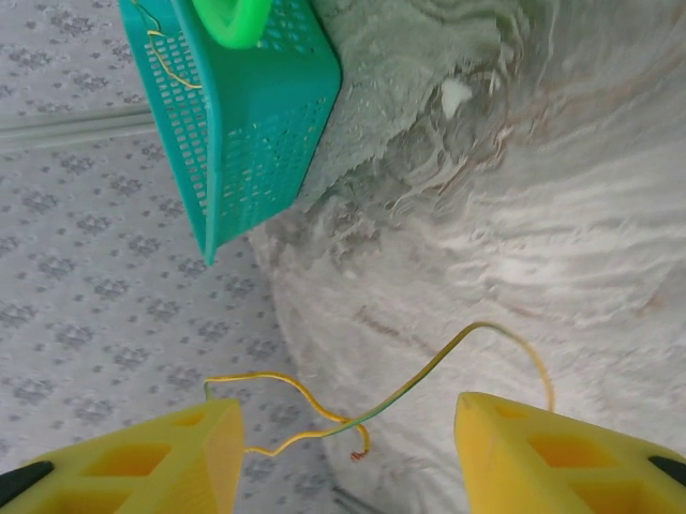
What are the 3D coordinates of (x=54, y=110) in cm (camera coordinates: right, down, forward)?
(-48.4, -24.5, 69.0)

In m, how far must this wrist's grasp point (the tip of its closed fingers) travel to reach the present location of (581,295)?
0.13

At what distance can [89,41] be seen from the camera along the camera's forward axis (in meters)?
0.59

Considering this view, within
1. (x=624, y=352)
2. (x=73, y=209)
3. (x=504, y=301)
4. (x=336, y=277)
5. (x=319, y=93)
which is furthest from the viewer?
(x=73, y=209)

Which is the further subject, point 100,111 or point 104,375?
point 100,111

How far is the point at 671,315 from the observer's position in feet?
0.48

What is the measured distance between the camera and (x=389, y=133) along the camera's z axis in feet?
0.87

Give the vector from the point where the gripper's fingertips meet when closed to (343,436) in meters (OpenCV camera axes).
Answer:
(-0.002, 0.194, 0.441)

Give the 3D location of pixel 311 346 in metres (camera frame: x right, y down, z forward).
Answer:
(-0.043, 0.117, 0.549)

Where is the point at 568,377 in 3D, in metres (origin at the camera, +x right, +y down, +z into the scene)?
(0.105, 0.056, 0.194)

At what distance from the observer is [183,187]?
450 mm

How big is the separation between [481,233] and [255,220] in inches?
9.48

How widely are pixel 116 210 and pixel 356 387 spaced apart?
53.1 centimetres

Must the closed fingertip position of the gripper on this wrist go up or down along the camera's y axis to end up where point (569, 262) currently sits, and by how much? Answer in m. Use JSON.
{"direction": "up", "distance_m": 0.033}

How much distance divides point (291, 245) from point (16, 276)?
0.46 meters

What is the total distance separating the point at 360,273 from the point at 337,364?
16.3 centimetres

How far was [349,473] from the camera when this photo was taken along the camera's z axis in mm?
557

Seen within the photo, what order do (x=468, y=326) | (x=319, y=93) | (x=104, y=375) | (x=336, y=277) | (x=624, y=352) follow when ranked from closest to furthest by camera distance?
(x=624, y=352), (x=468, y=326), (x=319, y=93), (x=336, y=277), (x=104, y=375)

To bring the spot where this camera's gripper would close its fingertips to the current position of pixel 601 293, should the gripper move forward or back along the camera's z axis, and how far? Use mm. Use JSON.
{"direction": "forward", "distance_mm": 74}

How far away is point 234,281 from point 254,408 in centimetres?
21.8

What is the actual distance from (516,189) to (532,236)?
0.02 m

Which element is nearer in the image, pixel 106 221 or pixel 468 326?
pixel 468 326

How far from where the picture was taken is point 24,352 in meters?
0.60

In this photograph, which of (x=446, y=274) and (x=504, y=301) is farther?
(x=446, y=274)

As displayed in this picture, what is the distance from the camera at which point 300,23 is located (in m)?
0.28

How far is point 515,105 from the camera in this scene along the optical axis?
0.18 meters

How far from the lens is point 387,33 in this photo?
0.790 ft
